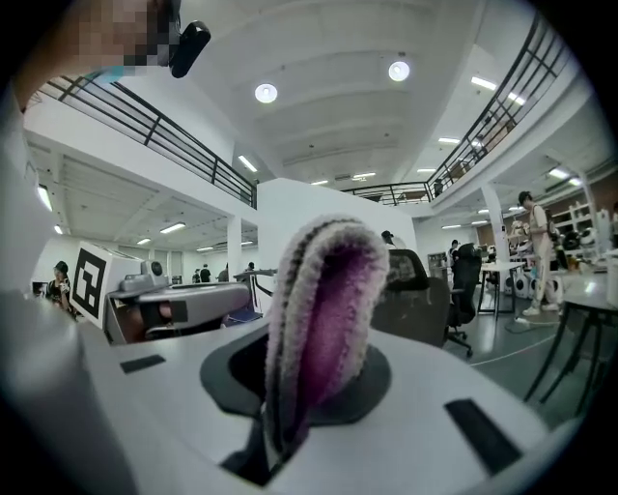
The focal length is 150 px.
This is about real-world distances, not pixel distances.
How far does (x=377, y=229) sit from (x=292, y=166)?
537.6 centimetres

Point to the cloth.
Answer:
(324,309)

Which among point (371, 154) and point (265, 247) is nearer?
point (265, 247)

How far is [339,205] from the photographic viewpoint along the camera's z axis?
11.006 feet

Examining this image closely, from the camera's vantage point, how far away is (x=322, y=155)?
589.3cm

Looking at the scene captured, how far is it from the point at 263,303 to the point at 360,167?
7.502 m

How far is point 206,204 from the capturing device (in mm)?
2362

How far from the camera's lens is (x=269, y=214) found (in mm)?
3813

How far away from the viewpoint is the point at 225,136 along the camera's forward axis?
121.93 inches

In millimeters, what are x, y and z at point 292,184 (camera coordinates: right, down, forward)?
(-274, -1675, 3744)

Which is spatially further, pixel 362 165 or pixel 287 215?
pixel 362 165

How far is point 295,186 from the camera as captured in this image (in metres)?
3.702

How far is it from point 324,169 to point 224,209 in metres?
5.824

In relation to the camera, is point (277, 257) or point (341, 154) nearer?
point (277, 257)

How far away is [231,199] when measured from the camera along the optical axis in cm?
294.9

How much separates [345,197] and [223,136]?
354.8cm

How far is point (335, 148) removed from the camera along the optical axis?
551.6 cm

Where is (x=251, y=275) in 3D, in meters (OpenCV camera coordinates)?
(-0.874, 0.492, 2.419)
